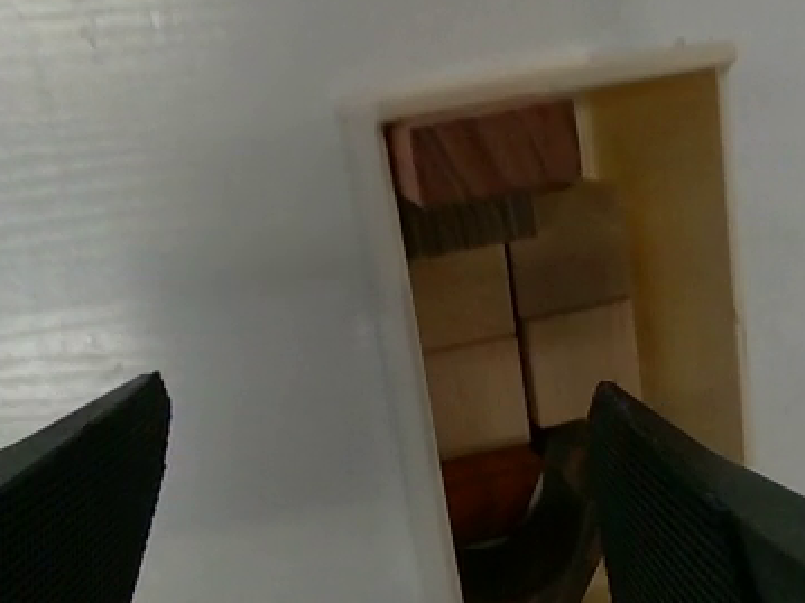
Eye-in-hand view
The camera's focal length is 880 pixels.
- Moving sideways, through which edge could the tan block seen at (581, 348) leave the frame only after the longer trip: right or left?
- left
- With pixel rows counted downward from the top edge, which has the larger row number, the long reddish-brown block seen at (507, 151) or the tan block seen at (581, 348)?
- the tan block
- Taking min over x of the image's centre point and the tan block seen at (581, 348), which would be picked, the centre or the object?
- the centre
